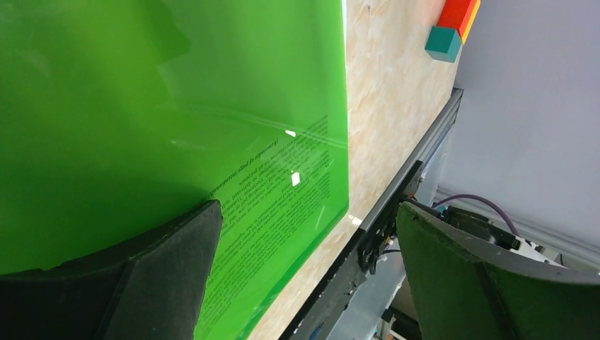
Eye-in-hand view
- How far the fingers are from the green cover at x=173, y=98?
- 7.6 centimeters
